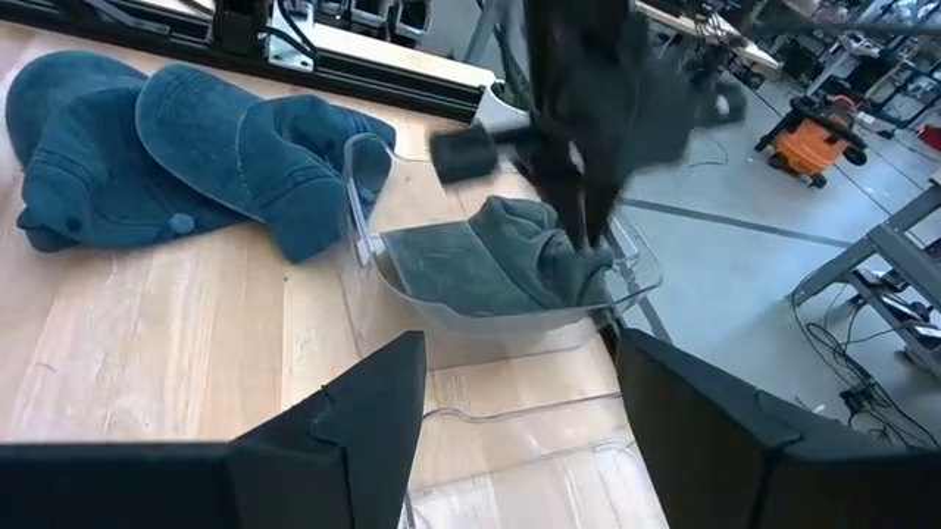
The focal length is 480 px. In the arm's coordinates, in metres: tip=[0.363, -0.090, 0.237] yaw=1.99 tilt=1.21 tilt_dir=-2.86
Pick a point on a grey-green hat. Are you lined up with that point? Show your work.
Grey-green hat: pixel (471, 272)
Where the gripper would land if lowered vertically: below the image
Error right in the image ≈ 0.044 m
Error up in the image ≈ 0.194 m
Image right, in the arm's axes = (cos(yaw), sin(yaw)) = (cos(1.99), sin(1.99)) = (-0.407, 0.913)
Image up, in the arm's axes = (-sin(yaw), cos(yaw)) = (-0.913, -0.407)
Move = error right * image right + error up * image up = 0.044 * (-0.407, 0.913) + 0.194 * (-0.913, -0.407) = (-0.195, -0.039) m
Target = tip + move = (0.363, -0.090) + (-0.195, -0.039) = (0.168, -0.129) m
Distance to move = sqrt((-0.195)^2 + (-0.039)^2) = 0.199 m
Lined up (within 0.02 m)? 0.199 >= 0.02, so no
